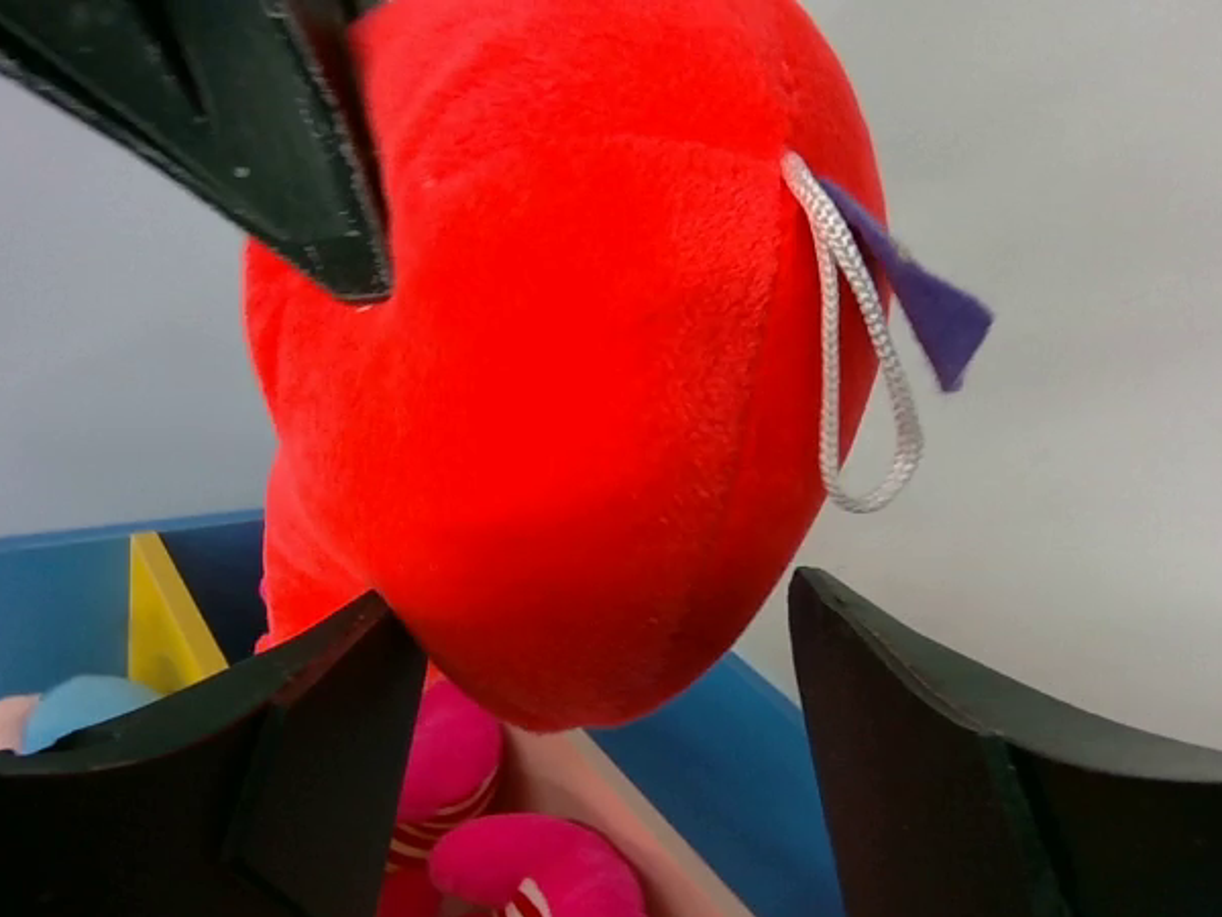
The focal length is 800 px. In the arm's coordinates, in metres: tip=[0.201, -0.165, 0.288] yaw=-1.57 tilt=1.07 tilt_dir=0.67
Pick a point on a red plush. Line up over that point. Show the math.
Red plush: pixel (554, 447)
Going straight down, the gripper lands at: (1110, 484)
Gap right in the image ≈ 0.024 m (as if seen from straight overhead; perspective puts the point's pixel left of the landing spot)
Gap up in the image ≈ 0.029 m
Image right, in the arm's axes = (cos(yaw), sin(yaw)) = (cos(-1.57), sin(-1.57)) = (0.001, -1.000)
Image up, in the arm's axes = (-sin(yaw), cos(yaw)) = (1.000, 0.001)
Move = gap right × image right + gap up × image up = 0.024 × (0.001, -1.000) + 0.029 × (1.000, 0.001) = (0.029, -0.024) m
New position = tip + move = (0.201, -0.165) + (0.029, -0.024) = (0.230, -0.189) m
Distance to move = √(0.029² + (-0.024)²) = 0.038 m
Lined up to begin with (within 0.02 m)? 0.038 ≥ 0.02, so no
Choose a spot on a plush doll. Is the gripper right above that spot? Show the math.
Plush doll: pixel (559, 895)
Going straight down, the gripper lands at: (1110, 484)
Gap right in the image ≈ -0.124 m
Gap up in the image ≈ -0.160 m
Image right, in the arm's axes = (cos(yaw), sin(yaw)) = (cos(-1.57), sin(-1.57)) = (0.001, -1.000)
Image up, in the arm's axes = (-sin(yaw), cos(yaw)) = (1.000, 0.001)
Move = gap right × image right + gap up × image up = -0.124 × (0.001, -1.000) + (-0.160) × (1.000, 0.001) = (-0.160, 0.124) m
New position = tip + move = (0.201, -0.165) + (-0.160, 0.124) = (0.041, -0.041) m
Distance to move = √((-0.160)² + 0.124²) = 0.202 m
Lined up (within 0.02 m)? 0.202 ≥ 0.02, so no
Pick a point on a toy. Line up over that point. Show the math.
Toy: pixel (29, 722)
Going straight down, the gripper lands at: (1110, 484)
Gap right in the image ≈ -0.288 m
Gap up in the image ≈ -0.099 m
Image right, in the arm's axes = (cos(yaw), sin(yaw)) = (cos(-1.57), sin(-1.57)) = (0.001, -1.000)
Image up, in the arm's axes = (-sin(yaw), cos(yaw)) = (1.000, 0.001)
Move = gap right × image right + gap up × image up = -0.288 × (0.001, -1.000) + (-0.099) × (1.000, 0.001) = (-0.099, 0.288) m
New position = tip + move = (0.201, -0.165) + (-0.099, 0.288) = (0.102, 0.123) m
Distance to move = √((-0.099)² + 0.288²) = 0.305 m
Lined up to begin with (within 0.02 m)? 0.305 ≥ 0.02, so no
